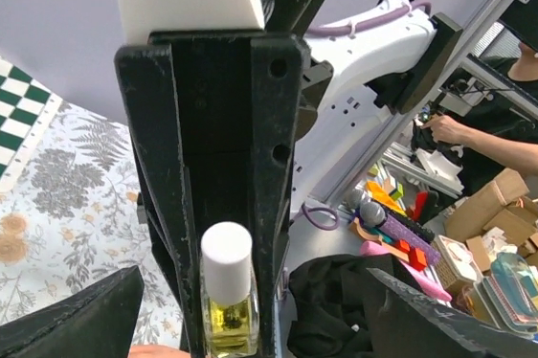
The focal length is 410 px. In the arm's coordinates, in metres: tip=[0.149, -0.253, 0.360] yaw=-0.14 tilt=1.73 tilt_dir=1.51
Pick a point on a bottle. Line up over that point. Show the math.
Bottle: pixel (229, 302)
Where the gripper would land: (247, 278)
Error right in the picture: about -0.004 m
Error up in the picture: about -0.010 m
Picture right, in the arm's axes = (cos(yaw), sin(yaw)) = (cos(-0.14), sin(-0.14)) = (0.990, -0.140)
Picture up, in the arm's axes = (-sin(yaw), cos(yaw)) = (0.140, 0.990)
Move = error right * picture right + error up * picture up = -0.004 * (0.990, -0.140) + (-0.010) * (0.140, 0.990) = (-0.005, -0.009) m
Goal = tip + move = (0.149, -0.253) + (-0.005, -0.009) = (0.144, -0.262) m
Length of the move = sqrt((-0.005)^2 + (-0.009)^2) = 0.010 m
Already lined up (within 0.02 m)? 0.010 < 0.02, so yes
